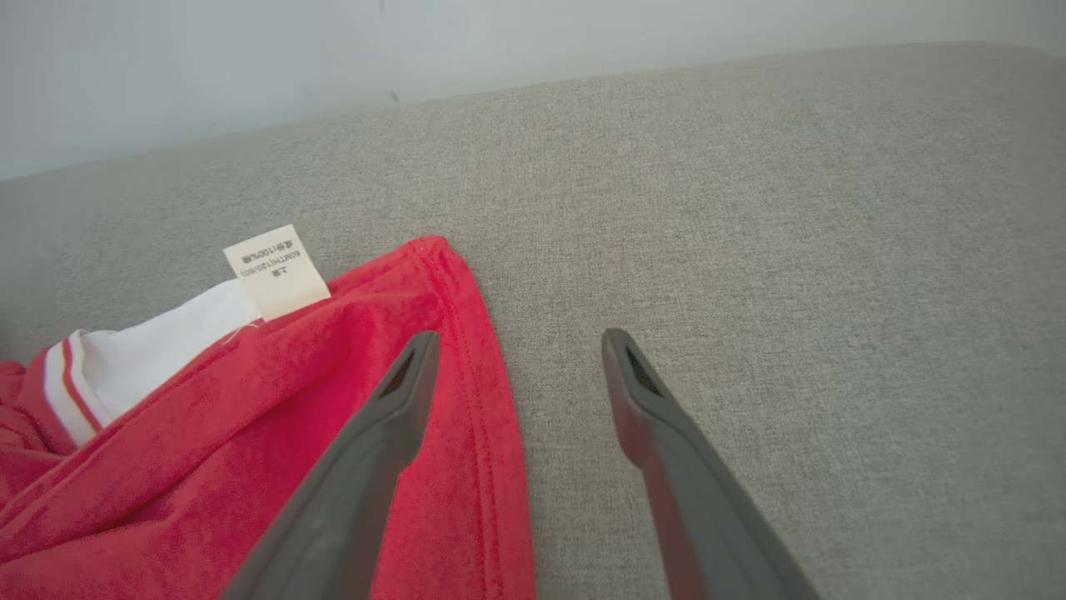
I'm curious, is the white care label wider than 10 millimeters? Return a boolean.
true
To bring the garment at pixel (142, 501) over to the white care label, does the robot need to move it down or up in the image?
up
